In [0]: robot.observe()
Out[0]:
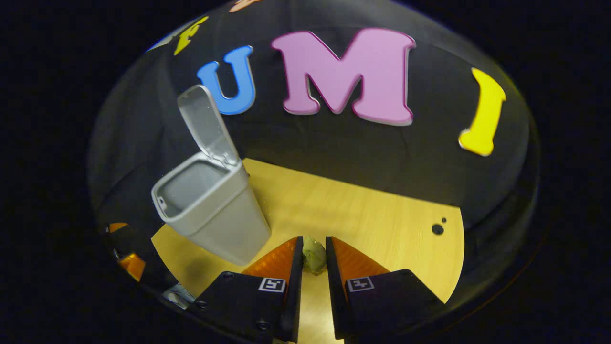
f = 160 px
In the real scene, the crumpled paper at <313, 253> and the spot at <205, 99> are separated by 29.3 cm, point to point.
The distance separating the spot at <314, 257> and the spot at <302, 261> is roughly 1.2 cm.
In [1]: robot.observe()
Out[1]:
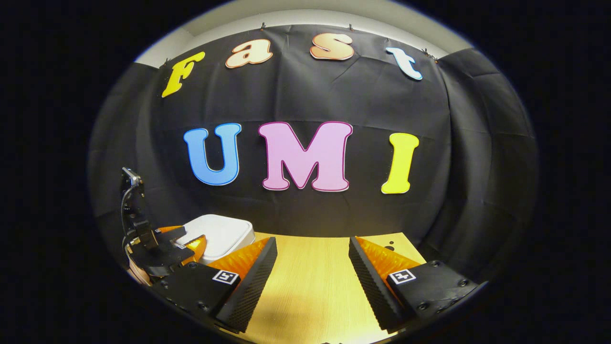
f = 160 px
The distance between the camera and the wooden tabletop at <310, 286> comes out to 41.7 cm.
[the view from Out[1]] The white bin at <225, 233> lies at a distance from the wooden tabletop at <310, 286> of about 37.8 cm.
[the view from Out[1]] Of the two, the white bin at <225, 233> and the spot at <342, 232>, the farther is the spot at <342, 232>.
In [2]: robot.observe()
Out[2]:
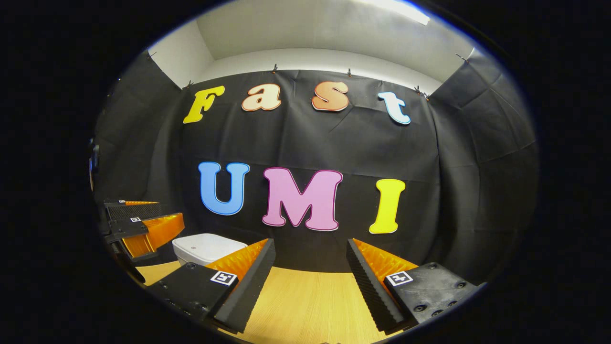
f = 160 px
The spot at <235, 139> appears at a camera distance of 71.2 cm.
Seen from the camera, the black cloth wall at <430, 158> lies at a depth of 67.5 cm.
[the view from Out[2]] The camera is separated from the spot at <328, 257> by 68.4 cm.
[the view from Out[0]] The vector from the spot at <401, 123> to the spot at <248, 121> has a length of 54.0 cm.
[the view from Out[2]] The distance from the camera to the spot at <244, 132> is 71.4 cm.
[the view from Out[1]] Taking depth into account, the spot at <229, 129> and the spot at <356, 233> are 85.4 cm apart.
